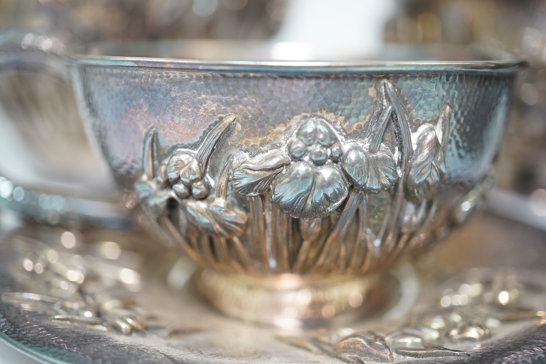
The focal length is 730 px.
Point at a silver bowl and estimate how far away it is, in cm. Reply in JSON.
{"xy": [295, 167], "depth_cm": 14.5}
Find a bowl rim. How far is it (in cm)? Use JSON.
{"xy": [304, 64], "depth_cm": 14.2}
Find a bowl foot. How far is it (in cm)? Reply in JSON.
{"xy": [296, 297], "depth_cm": 18.2}
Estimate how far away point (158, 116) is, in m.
0.15
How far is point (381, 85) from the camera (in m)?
0.15
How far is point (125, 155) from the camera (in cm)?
16.4
